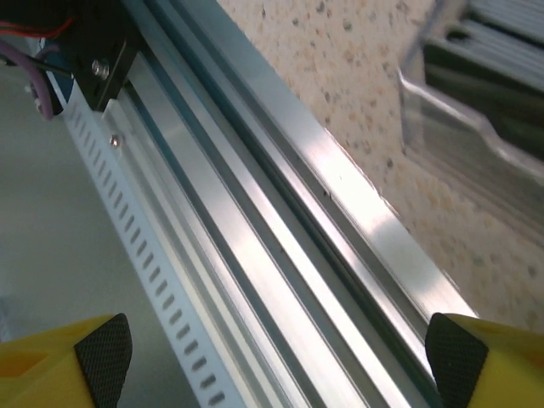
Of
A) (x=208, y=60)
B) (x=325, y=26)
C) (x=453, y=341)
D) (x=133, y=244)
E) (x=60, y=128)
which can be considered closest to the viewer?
(x=453, y=341)

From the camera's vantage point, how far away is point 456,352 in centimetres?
7.9

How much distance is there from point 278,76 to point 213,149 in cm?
5.4

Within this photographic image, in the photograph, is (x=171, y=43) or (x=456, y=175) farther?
(x=171, y=43)

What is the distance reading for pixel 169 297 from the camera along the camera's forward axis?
0.721 feet

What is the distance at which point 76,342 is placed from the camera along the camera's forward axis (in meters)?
0.072

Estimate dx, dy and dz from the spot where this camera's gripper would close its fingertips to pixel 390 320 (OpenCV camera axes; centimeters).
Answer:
(4.6, 1.1, 4.2)

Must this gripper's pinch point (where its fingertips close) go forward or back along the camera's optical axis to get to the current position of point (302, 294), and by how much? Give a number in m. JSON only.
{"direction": "forward", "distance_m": 0.063}

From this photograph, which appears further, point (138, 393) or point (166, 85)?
point (138, 393)

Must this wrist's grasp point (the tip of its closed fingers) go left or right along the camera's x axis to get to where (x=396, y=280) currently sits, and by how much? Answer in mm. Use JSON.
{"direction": "right", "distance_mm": 48}

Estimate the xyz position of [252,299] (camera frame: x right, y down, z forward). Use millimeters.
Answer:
(-11, 48, 175)

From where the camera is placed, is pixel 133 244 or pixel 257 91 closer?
pixel 257 91

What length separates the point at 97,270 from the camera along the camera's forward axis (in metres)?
0.278

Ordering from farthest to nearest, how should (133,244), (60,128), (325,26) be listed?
1. (60,128)
2. (133,244)
3. (325,26)

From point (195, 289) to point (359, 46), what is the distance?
0.158 metres

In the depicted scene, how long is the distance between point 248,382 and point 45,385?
0.453 feet

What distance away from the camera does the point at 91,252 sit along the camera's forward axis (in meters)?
0.282

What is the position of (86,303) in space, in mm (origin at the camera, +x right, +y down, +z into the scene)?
(-165, 85, 292)

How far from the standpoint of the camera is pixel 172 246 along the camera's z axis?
213 mm

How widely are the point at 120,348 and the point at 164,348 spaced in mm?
157

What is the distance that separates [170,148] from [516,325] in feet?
0.627

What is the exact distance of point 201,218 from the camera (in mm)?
196

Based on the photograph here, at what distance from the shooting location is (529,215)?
0.326 ft

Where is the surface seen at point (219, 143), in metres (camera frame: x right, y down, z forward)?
(-0.029, -0.035, 0.182)

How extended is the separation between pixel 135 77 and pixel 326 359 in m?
0.210

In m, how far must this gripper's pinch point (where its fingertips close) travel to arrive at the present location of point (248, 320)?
0.089

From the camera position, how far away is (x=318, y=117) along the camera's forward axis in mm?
144
